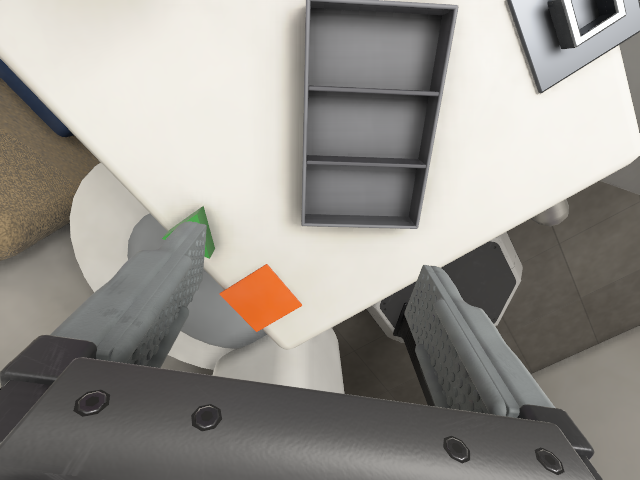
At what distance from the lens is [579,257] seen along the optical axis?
1302 mm

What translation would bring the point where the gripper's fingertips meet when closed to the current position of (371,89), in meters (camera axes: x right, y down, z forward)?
(0.040, -0.121, 0.088)

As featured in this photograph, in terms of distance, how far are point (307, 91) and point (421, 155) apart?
0.347 ft

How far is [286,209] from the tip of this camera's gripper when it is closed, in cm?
15.9

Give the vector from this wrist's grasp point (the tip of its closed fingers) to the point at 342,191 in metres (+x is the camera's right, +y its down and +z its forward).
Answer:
(0.023, -0.057, 0.142)

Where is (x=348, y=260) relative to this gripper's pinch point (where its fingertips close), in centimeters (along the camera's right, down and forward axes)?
(3.1, 0.6, 17.6)

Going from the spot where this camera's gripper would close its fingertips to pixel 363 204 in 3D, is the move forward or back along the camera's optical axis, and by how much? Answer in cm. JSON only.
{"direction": "forward", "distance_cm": 14.8}

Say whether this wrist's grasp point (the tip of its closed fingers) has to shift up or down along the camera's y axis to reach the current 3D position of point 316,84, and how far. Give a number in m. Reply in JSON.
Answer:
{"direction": "up", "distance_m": 0.132}

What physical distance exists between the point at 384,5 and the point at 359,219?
0.507 ft

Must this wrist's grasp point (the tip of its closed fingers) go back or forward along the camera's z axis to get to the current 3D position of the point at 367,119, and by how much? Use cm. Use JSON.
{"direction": "forward", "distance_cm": 11.7}

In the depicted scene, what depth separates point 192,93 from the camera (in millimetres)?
260

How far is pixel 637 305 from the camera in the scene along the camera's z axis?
141.5cm

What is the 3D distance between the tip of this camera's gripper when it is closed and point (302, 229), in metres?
0.162

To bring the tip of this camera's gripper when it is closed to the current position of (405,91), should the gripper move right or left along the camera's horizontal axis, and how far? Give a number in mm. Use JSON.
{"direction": "right", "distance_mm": 65}

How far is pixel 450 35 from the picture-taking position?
0.749 ft

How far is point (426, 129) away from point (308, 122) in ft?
0.306

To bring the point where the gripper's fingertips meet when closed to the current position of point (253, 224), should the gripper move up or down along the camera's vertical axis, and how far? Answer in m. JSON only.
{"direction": "up", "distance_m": 0.028}

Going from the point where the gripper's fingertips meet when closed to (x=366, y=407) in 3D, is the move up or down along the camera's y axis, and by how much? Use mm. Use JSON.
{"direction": "down", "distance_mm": 17}

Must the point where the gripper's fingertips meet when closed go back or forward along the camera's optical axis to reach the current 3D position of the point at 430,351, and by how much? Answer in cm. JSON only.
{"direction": "back", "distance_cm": 2.4}

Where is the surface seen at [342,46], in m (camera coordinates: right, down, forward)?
(0.016, -0.141, 0.248)
